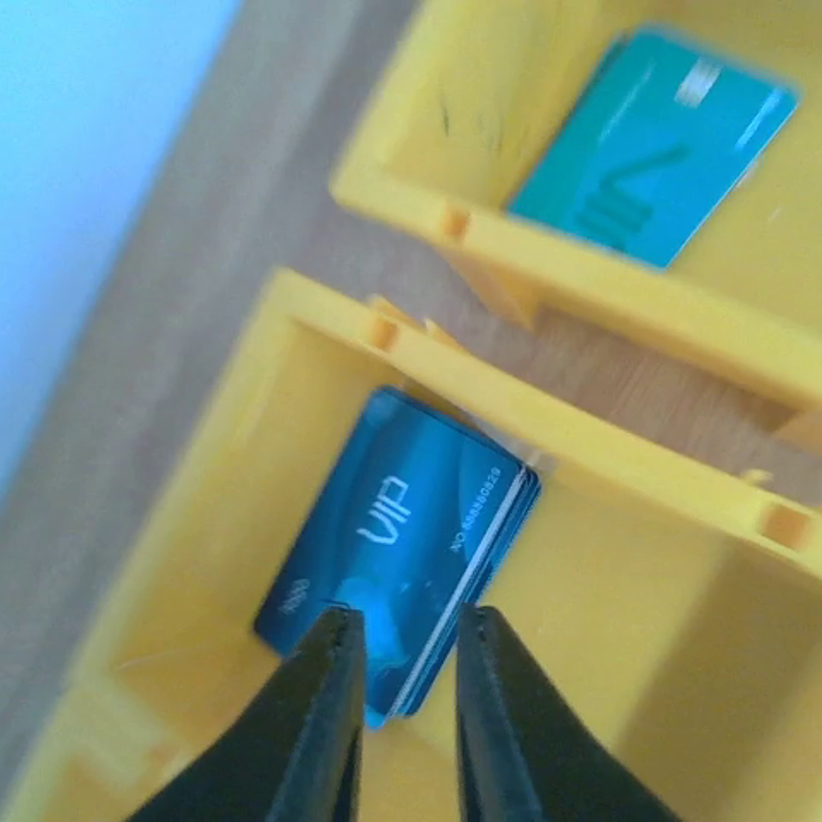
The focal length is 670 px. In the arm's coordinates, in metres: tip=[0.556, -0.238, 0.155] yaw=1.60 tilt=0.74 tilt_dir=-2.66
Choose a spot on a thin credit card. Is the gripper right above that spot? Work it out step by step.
Thin credit card: at (672, 120)
Spot straight below the gripper: (556, 592)
Gap right in the image ≈ 0.042 m
Gap up in the image ≈ 0.143 m
Image right, in the arm's axes = (cos(yaw), sin(yaw)) = (cos(1.60), sin(1.60)) = (-0.029, 1.000)
Image up, in the arm's axes = (-sin(yaw), cos(yaw)) = (-1.000, -0.029)
Move = gap right × image right + gap up × image up = 0.042 × (-0.029, 1.000) + 0.143 × (-1.000, -0.029) = (-0.144, 0.038) m
Target = tip + move = (0.556, -0.238) + (-0.144, 0.038) = (0.412, -0.200) m
Distance to move = √((-0.144)² + 0.038²) = 0.149 m
Lined up (within 0.02 m)? 0.149 ≥ 0.02, so no
